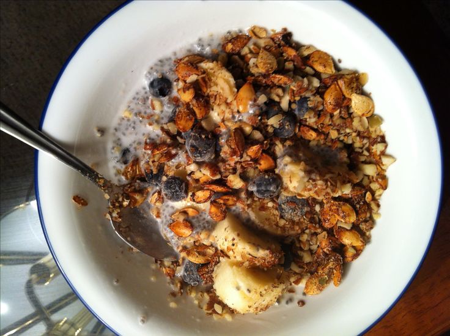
Estimate the actual length of the sliced banana near 248,286. (Unit: cm) Tell me briefly.
About 3 centimeters.
Tell me if the blueberry near 200,144 would slide into a 3 centimeters opening without touching the sides. Return a boolean.
true
From the blueberry near 200,144, how far is the sliced banana near 248,286 in cm? Tell me briefly.
Around 6 centimeters.
What distance is the sliced banana near 248,286 from the camera at in cm? Tell me briefly.
Its depth is about 26 centimeters.
